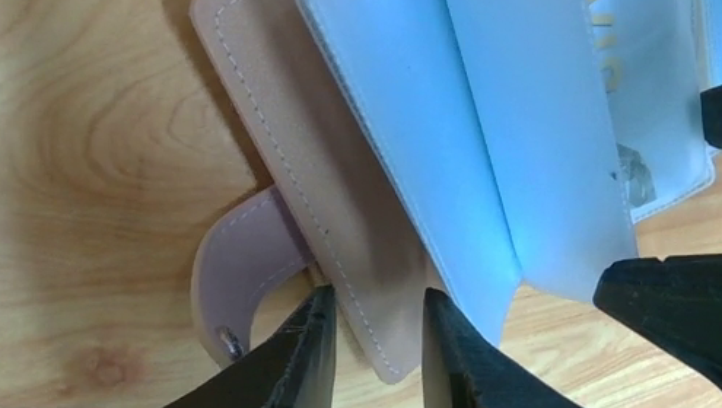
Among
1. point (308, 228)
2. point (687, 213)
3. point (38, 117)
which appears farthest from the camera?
point (687, 213)

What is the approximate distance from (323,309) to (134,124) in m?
0.05

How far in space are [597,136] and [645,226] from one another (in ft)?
0.26

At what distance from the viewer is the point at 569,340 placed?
0.649ft

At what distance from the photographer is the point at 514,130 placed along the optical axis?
0.459 feet

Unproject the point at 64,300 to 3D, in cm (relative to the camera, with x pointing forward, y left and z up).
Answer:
(12.9, 6.0, -2.0)

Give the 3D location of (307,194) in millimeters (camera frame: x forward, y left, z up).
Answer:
(140, 12, 2)

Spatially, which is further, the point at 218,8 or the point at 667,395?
the point at 667,395

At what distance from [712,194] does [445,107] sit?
0.418 ft

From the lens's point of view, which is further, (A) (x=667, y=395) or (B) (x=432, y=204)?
(A) (x=667, y=395)

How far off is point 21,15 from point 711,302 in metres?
0.14

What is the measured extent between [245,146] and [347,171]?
0.075 ft

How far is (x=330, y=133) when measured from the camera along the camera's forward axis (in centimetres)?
13.9

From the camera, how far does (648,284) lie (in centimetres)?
12.3

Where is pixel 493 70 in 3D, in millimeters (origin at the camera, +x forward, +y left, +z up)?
(136, -29, 29)

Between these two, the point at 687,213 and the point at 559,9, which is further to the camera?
the point at 687,213

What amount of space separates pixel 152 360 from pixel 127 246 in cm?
2.7

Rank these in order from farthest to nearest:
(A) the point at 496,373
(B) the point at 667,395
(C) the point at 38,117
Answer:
(B) the point at 667,395 > (C) the point at 38,117 > (A) the point at 496,373

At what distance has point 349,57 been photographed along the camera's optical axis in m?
0.12

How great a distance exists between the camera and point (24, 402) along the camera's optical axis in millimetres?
130

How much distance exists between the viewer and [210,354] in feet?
0.46

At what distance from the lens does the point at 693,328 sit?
0.12 meters

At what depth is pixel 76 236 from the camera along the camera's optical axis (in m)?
0.13
